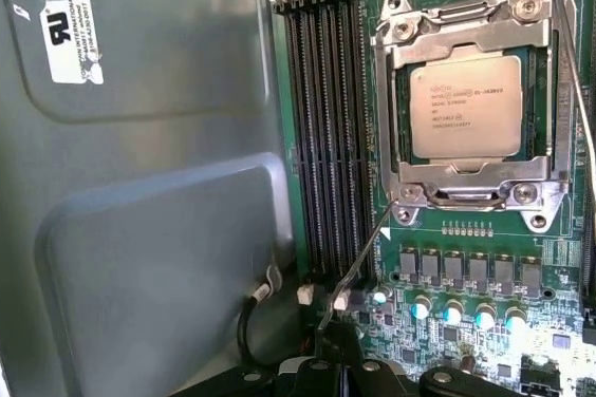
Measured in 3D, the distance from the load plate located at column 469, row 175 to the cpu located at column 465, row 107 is twenty-eight millimetres.
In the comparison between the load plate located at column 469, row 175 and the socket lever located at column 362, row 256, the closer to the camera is the load plate.
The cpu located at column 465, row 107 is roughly forty-three millimetres across.
